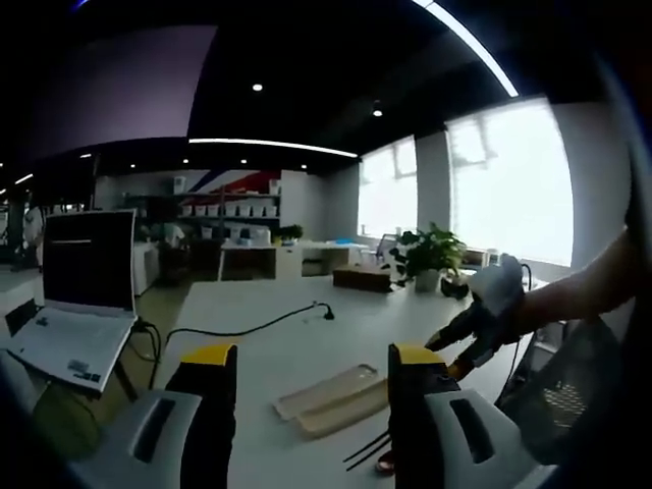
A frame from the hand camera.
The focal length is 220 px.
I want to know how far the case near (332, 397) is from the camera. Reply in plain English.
The case near (332, 397) is at a depth of 13.6 inches.

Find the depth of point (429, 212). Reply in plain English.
Measured from the camera, point (429, 212) is 115.2 inches away.

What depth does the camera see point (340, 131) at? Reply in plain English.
Point (340, 131) is at a depth of 148.2 inches.

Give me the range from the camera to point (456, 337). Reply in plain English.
Seen from the camera, point (456, 337) lies at a depth of 10.7 inches.

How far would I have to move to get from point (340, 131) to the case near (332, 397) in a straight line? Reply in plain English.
A string stretched from point (340, 131) to the case near (332, 397) would measure 168.4 inches.

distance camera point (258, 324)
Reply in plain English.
Relative to the camera, point (258, 324) sits at a depth of 26.0 inches.

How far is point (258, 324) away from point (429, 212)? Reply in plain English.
Point (258, 324) and point (429, 212) sit about 119.5 inches from each other.

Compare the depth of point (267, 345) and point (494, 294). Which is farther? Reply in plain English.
Of point (267, 345) and point (494, 294), the one farther from the camera is point (267, 345).

